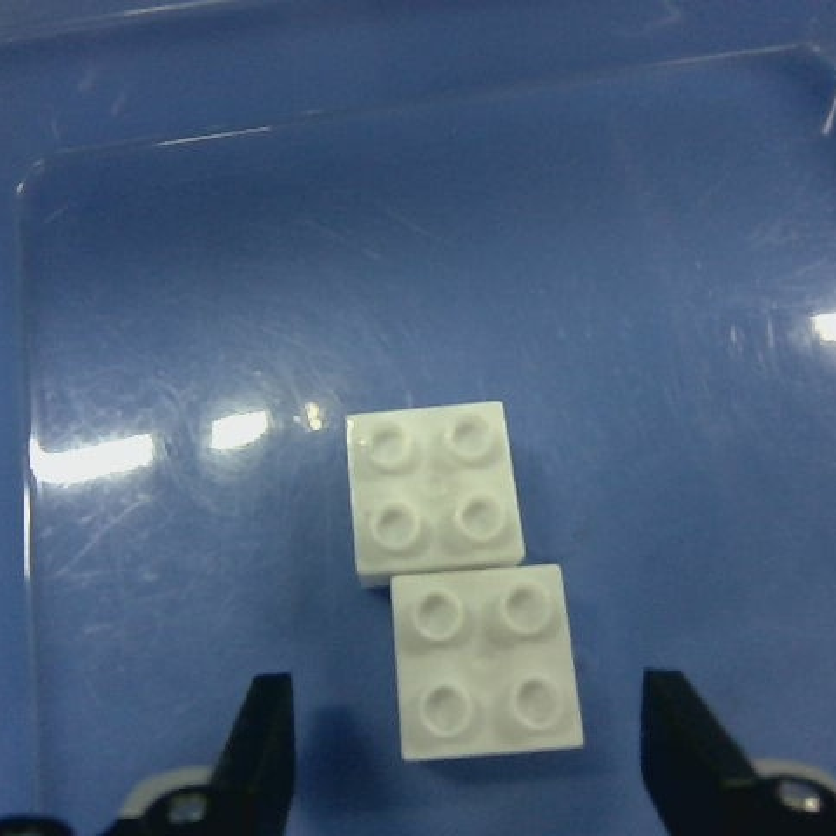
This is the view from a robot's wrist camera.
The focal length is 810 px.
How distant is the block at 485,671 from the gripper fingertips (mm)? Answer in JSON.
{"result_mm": 24}

